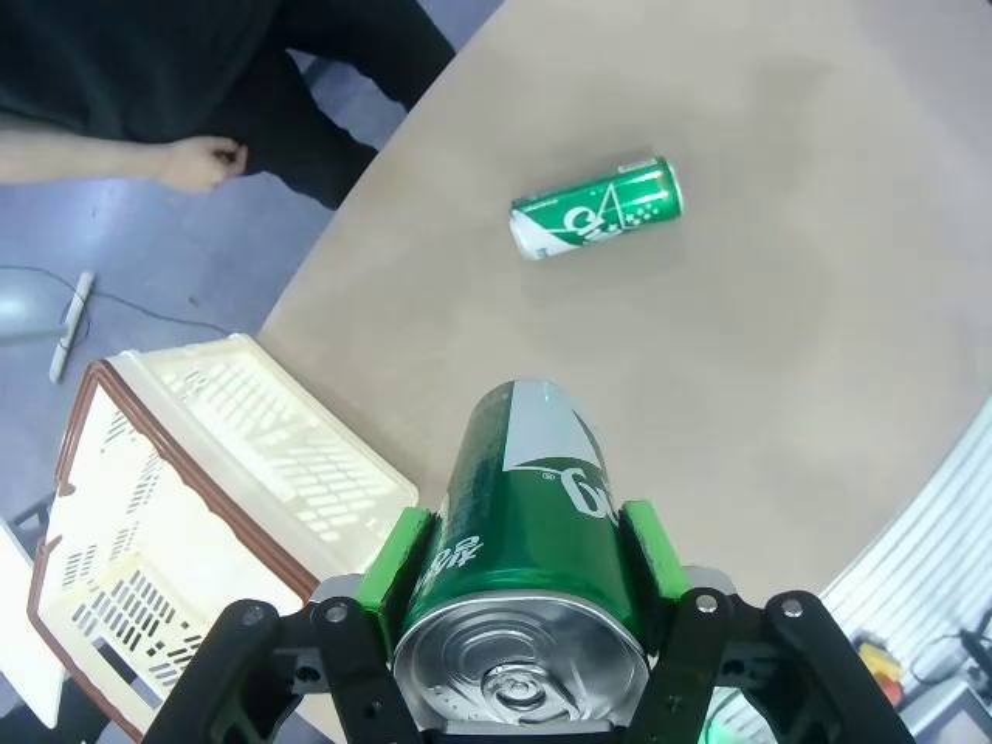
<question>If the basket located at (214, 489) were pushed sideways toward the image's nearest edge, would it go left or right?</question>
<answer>left</answer>
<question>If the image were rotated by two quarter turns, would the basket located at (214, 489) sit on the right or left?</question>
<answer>right</answer>
